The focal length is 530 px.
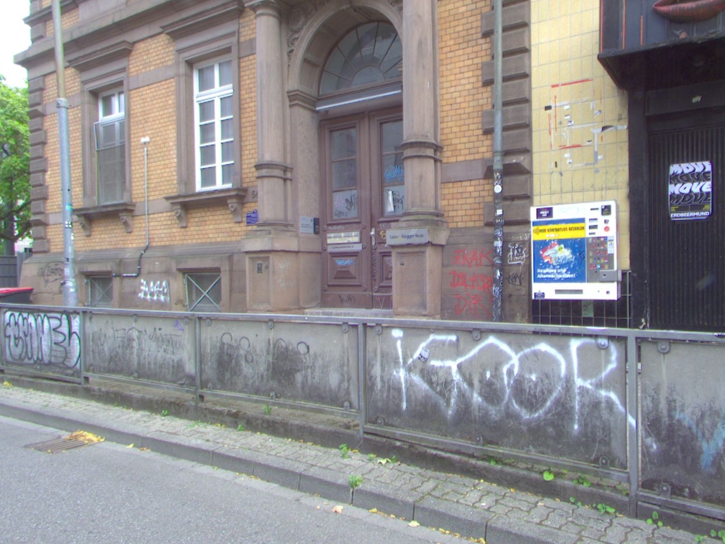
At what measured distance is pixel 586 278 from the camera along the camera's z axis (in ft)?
18.2

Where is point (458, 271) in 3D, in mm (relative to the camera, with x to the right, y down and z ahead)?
(1240, -1, 6728)

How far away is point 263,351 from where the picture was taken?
16.4 feet

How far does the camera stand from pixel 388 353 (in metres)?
4.10

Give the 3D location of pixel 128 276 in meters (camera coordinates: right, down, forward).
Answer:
(-4.44, 0.08, 10.65)

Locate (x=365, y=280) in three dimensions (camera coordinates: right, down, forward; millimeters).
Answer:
(63, 130, 8444)

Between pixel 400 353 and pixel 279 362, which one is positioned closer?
pixel 400 353

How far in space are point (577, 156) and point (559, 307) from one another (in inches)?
68.2

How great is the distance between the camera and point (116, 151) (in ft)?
37.7

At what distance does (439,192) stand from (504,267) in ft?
4.42

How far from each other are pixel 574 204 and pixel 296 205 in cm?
445

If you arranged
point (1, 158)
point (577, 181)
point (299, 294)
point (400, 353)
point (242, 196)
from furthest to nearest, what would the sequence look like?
point (1, 158) > point (242, 196) > point (299, 294) > point (577, 181) > point (400, 353)

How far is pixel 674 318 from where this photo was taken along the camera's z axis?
5639 mm

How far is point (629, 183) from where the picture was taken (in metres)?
5.73

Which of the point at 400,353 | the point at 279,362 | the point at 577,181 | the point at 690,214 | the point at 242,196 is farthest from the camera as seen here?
the point at 242,196

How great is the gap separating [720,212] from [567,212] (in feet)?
5.34

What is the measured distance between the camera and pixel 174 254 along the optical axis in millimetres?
9930

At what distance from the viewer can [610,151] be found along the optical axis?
5881mm

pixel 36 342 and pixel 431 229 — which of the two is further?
pixel 36 342

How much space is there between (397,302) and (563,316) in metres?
2.08

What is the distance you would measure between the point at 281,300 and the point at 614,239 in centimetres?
490

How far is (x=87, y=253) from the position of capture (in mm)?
11593

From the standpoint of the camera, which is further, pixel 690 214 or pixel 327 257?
pixel 327 257
